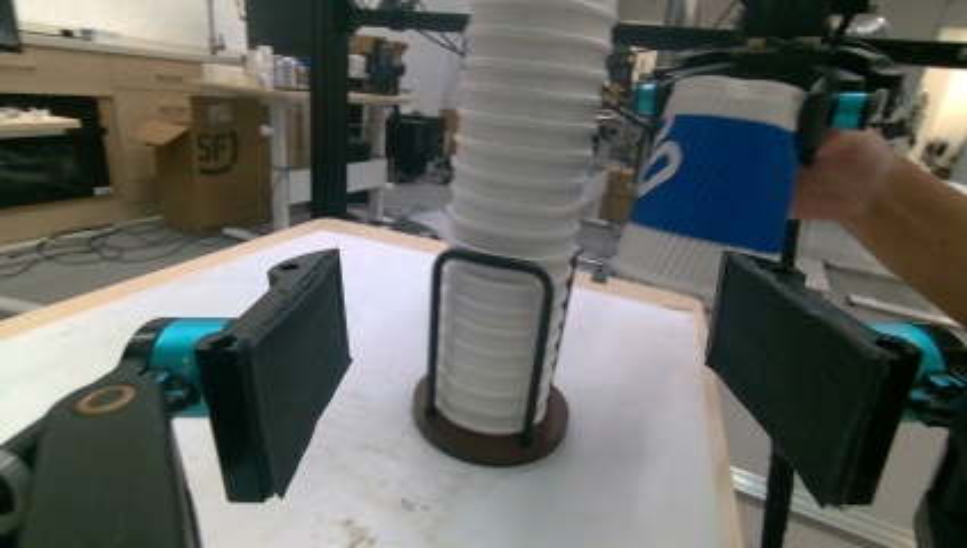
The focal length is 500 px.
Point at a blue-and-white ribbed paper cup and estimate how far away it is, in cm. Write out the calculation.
Pixel: (717, 183)
Opposite edges: (685, 290), (755, 80)
Size in pixels = √((755 - 685)² + (290 - 80)²) = 221 px
Real size ≈ 9.0 cm
Distance = focal length · real size / size in pixels = 500 · 9.0 / 221 = 20.4 cm
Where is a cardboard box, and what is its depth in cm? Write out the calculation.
Pixel: (213, 154)
Opposite edges: (197, 98), (217, 227)
Size in pixels = √((217 - 197)² + (227 - 98)²) = 131 px
Real size ≈ 59.6 cm
Distance = focal length · real size / size in pixels = 500 · 59.6 / 131 = 227.5 cm
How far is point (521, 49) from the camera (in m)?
0.24
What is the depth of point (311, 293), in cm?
8.1
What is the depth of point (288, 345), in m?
0.07
